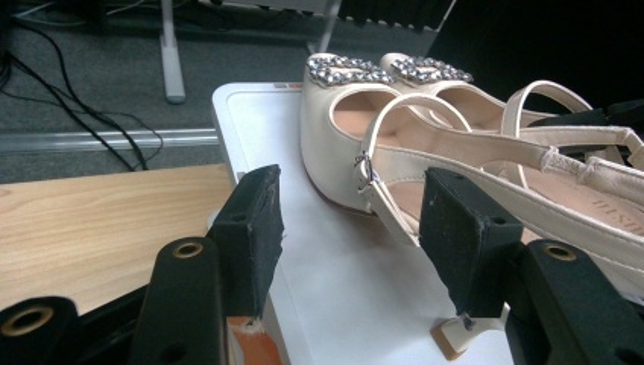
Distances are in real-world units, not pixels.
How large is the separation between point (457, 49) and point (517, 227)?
4.843 ft

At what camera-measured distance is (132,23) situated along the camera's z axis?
157.0 cm

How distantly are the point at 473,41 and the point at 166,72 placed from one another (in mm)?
1243

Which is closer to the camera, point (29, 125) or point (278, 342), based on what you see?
point (278, 342)

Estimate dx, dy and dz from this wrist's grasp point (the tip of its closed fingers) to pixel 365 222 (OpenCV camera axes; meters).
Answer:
(0.016, 0.016, 0.080)

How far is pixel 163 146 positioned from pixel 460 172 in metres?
1.224

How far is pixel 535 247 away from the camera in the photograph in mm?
68

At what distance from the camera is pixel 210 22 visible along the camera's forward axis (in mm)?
1771

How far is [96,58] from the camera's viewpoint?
1.350 m

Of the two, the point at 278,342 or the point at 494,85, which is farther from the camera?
the point at 494,85

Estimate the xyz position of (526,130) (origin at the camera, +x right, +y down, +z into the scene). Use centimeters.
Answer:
(12.6, -3.3, 20.2)

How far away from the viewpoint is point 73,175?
1007 millimetres

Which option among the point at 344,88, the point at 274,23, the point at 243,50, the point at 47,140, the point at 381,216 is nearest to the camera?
the point at 381,216

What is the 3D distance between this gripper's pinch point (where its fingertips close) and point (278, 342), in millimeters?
77

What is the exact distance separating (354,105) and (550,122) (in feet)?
0.405

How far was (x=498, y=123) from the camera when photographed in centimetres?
23.3

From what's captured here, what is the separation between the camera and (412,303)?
17.0cm

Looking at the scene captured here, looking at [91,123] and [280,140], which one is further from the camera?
[91,123]

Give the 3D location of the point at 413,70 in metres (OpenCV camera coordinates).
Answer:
(0.066, -0.080, 0.235)

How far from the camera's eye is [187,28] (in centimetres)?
167.5

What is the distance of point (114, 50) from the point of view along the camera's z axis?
1.411 meters

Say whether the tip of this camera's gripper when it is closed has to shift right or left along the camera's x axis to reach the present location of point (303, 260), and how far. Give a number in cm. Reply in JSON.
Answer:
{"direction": "left", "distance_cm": 1.9}

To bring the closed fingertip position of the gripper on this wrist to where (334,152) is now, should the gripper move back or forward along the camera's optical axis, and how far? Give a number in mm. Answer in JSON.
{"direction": "forward", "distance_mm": 63}

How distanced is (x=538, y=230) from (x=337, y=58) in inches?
6.73

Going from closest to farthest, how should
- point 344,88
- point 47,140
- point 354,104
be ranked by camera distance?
point 344,88 → point 354,104 → point 47,140

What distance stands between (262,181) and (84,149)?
1.240 metres

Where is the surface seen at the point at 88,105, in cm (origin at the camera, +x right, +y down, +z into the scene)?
(-84.6, -28.0, 118.6)
